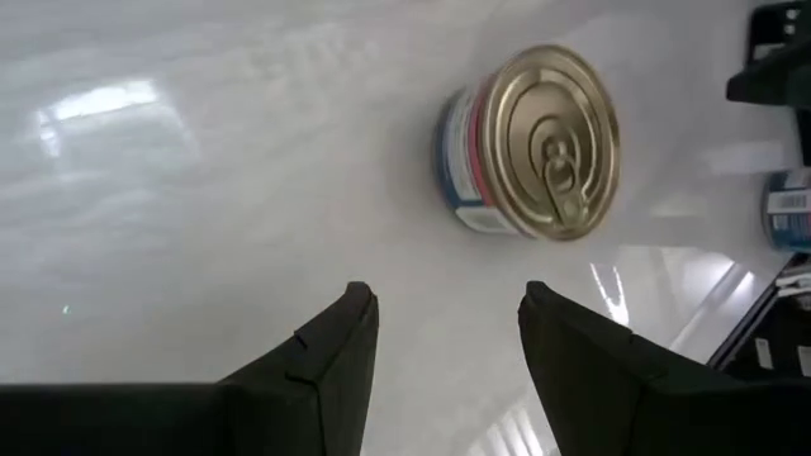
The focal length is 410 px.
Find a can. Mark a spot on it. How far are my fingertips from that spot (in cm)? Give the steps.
Where the fingertips would meet: at (447, 304), depth ≈ 11.0 cm
Can: at (527, 131), depth ≈ 16.5 cm
Forward = object depth − fingertip depth = 16.5 − 11.0 = 5.5 cm
Right of the fingertips ≈ 3.8 cm
Down from the fingertips ≈ -6.0 cm
Distance = √(forward² + right² + down²) = √(5.5² + 3.8² + (-6.0)²) = 9.0 cm
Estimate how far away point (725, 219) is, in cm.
34.8
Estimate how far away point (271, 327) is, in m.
0.158
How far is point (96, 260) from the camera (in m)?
0.130
